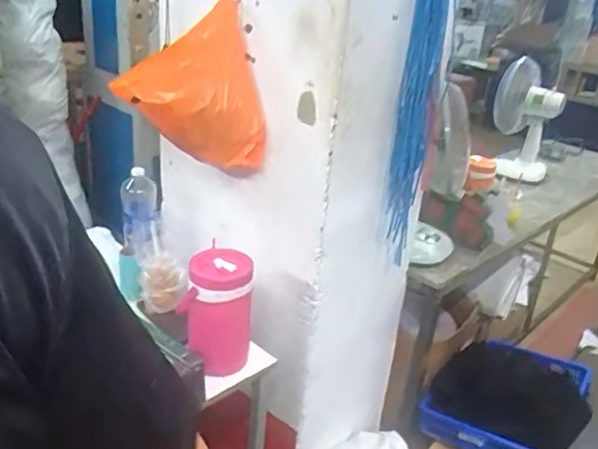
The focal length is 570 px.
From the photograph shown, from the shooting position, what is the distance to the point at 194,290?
1230 mm

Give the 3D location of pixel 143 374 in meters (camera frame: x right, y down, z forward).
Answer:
(-0.090, 0.086, 0.336)

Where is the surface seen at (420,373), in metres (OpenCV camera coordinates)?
(0.419, 0.511, 1.962)

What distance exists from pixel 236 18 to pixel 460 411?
1403 millimetres

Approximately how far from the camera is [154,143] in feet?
5.782

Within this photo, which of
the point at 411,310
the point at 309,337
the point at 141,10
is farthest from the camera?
the point at 141,10

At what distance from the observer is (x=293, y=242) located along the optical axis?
1454 mm

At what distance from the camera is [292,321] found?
61.96 inches

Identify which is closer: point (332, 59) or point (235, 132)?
point (332, 59)

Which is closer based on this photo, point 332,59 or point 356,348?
point 332,59

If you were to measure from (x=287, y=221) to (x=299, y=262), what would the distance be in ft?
0.373

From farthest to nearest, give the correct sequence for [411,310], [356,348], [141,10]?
[141,10], [411,310], [356,348]

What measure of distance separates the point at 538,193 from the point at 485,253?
724 millimetres

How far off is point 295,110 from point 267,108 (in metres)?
0.083

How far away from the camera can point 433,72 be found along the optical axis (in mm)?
1601

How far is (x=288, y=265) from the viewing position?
59.19 inches

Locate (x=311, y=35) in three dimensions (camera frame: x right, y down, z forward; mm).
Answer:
(28, -405, 1215)

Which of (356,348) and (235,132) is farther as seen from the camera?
(356,348)

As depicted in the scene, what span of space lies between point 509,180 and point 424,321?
1123mm

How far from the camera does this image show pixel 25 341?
211mm

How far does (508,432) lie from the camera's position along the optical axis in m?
1.878

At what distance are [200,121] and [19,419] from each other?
3.919 ft

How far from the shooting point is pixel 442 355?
2.090 m
